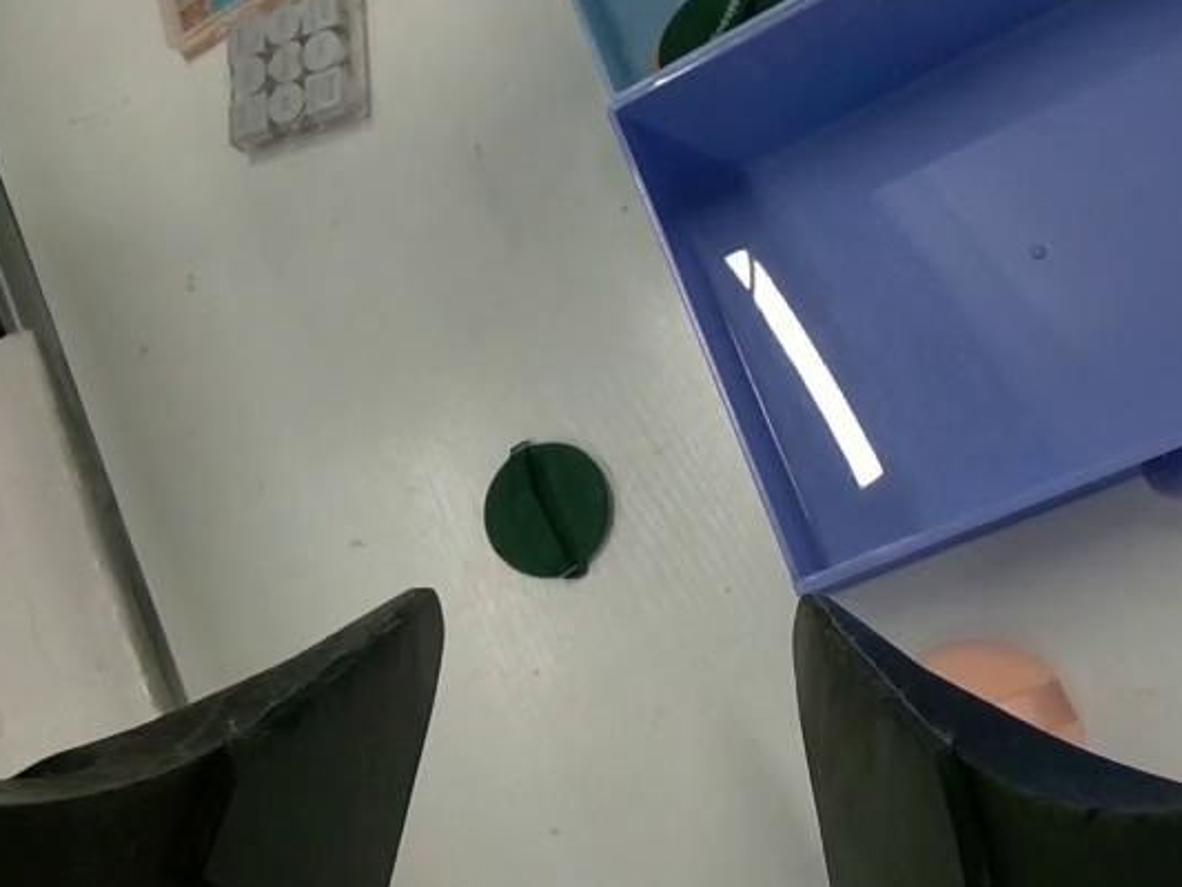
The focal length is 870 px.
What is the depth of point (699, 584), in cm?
32.4
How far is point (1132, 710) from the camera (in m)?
0.275
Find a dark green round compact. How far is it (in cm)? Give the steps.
Position in the image: (551, 497)
Edges: (519, 568), (578, 451)
Apparent size = √((578 − 519)² + (568 − 451)²) = 131 px
True size ≈ 5.1 cm
Distance from the camera = focal length × true size ÷ apparent size = 870 × 5.1 ÷ 131 = 33.9 cm
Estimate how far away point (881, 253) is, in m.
0.314
